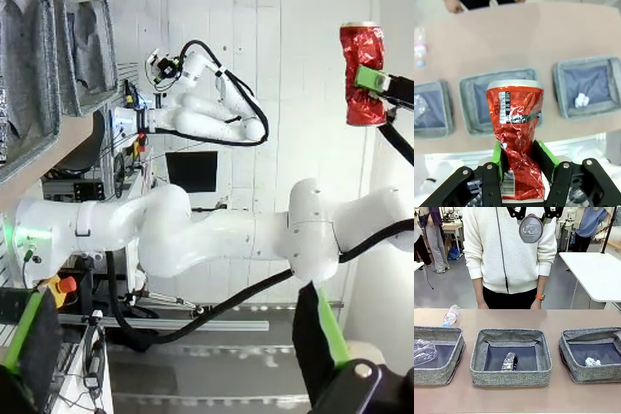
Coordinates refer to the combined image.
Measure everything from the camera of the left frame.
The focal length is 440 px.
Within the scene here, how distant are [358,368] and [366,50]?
453mm

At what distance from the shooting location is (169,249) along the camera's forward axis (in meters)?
0.859

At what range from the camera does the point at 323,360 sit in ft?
0.363

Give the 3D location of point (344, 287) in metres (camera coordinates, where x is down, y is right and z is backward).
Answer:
(0.766, 1.313, -3.984)

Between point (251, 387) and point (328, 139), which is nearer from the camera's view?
point (251, 387)

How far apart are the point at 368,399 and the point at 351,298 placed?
13.642ft

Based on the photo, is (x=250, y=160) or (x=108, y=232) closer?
(x=108, y=232)

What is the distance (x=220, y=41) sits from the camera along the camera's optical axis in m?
3.449

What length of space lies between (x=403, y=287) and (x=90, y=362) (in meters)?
2.507

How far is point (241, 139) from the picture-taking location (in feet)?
6.722

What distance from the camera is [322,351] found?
11.2 centimetres

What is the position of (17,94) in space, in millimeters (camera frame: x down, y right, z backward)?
(-162, -271, -575)

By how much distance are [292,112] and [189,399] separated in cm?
246.6

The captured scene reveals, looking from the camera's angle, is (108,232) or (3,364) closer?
(3,364)

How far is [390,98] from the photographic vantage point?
465mm

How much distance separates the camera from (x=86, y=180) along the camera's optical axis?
1.983 m

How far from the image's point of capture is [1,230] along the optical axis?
0.854 m

